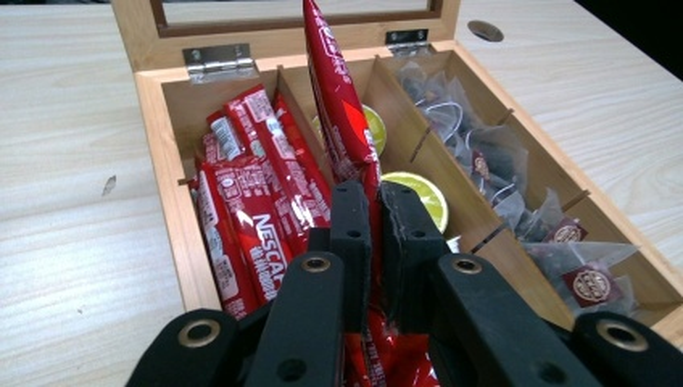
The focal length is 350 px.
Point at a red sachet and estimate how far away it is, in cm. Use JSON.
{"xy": [240, 176], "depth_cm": 17.0}
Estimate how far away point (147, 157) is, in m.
0.247
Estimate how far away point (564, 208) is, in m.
0.214
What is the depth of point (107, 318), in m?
0.184
